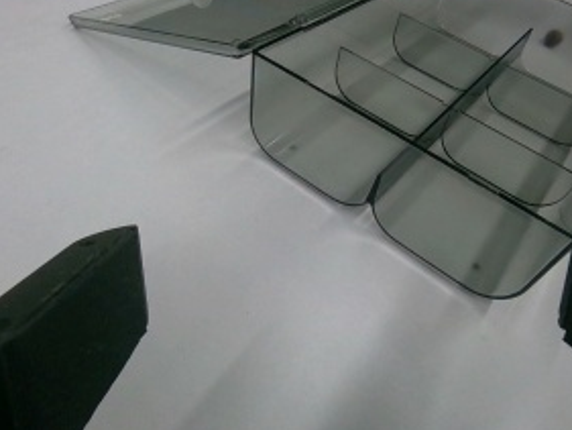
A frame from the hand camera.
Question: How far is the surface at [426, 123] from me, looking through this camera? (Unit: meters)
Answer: 0.218 meters.

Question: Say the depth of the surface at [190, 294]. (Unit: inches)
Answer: 5.8 inches.

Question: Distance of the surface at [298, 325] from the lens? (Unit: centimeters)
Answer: 14.5 centimeters, roughly.

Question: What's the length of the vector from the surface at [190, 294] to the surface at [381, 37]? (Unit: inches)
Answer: Approximately 6.8 inches.

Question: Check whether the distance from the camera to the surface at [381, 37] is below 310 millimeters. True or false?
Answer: true

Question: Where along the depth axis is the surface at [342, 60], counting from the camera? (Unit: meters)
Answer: 0.209 meters from the camera.

